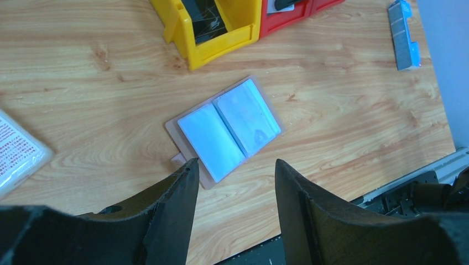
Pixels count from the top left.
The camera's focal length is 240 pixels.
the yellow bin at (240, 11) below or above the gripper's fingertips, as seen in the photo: Above.
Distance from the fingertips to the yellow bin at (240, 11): 26.9 cm.
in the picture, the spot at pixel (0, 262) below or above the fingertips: Below.
